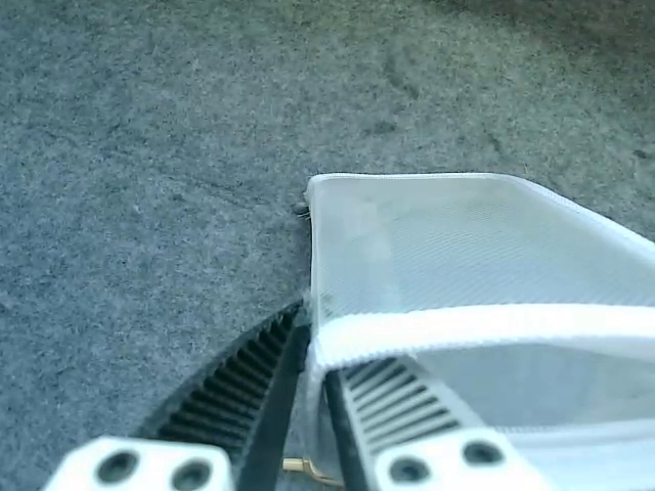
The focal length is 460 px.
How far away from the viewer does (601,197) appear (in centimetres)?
29.2

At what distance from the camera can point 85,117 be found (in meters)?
0.285

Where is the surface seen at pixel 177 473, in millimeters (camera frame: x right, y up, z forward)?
(-23, -35, 71)

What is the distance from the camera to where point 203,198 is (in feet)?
0.906

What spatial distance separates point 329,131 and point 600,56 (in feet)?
0.650

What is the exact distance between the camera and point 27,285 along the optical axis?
0.258 m

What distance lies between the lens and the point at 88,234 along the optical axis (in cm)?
26.7

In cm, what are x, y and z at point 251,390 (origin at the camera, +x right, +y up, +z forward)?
(-1.6, -2.9, 9.4)

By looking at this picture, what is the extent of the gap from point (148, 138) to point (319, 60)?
120 mm

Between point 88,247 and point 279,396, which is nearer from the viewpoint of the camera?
point 279,396

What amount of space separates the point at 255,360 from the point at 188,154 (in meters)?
0.209

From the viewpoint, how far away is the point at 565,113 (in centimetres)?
30.6

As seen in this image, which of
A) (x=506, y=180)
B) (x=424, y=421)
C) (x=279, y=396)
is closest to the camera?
(x=424, y=421)

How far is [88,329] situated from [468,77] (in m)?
0.280

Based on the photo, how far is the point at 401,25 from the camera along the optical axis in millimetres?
317

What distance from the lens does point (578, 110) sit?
307 mm

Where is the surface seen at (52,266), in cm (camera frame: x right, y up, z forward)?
(-15.6, -1.1, 26.1)

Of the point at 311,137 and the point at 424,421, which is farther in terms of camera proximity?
the point at 311,137

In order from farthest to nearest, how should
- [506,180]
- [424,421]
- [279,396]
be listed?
[506,180]
[279,396]
[424,421]

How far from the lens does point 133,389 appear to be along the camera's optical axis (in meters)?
0.248

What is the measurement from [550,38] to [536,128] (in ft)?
0.237

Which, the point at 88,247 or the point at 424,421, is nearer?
the point at 424,421

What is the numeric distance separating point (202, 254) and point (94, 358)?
0.079 metres
